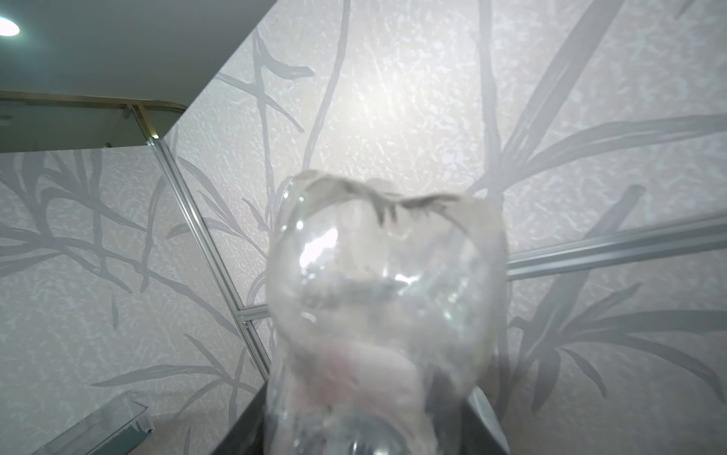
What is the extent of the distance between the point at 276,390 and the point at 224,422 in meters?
0.882

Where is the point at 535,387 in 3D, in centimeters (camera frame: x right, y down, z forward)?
(33.5, 27.1, 47.0)

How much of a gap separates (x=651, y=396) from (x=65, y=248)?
1.127 metres

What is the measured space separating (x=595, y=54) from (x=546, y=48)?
5.3 centimetres

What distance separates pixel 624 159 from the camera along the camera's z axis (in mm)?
328

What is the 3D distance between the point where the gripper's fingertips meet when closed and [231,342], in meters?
0.849

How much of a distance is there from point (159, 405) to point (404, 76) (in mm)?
879

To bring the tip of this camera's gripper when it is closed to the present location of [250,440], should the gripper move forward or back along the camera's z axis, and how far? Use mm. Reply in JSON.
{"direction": "back", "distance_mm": 34}

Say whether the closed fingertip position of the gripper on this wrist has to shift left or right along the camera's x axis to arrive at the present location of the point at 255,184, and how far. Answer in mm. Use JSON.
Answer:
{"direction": "left", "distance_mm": 248}

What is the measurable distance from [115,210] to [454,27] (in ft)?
2.743

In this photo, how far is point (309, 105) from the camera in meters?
0.511

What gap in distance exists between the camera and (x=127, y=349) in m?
0.611

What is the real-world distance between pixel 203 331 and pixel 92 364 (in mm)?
232

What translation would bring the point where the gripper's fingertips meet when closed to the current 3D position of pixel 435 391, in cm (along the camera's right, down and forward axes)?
(2.6, -0.5, -1.7)

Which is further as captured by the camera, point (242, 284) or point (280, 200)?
point (242, 284)

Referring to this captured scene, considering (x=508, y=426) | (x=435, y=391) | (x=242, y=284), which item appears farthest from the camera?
(x=242, y=284)

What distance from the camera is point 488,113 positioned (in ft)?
1.249

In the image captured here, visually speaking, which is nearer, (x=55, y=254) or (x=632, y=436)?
(x=632, y=436)

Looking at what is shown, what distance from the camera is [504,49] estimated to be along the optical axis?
35.0 cm

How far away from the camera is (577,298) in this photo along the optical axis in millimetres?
400

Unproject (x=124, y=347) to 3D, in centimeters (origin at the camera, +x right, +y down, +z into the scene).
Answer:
(-54.5, 26.3, 60.7)

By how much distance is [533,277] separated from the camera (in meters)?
0.418

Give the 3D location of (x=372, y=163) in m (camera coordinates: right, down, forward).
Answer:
(0.034, -0.117, 0.490)

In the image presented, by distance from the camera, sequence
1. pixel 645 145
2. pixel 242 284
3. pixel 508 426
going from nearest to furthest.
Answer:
1. pixel 645 145
2. pixel 508 426
3. pixel 242 284

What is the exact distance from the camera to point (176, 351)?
686 millimetres

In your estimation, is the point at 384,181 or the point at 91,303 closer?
the point at 384,181

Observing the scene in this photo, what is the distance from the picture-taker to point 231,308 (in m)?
0.815
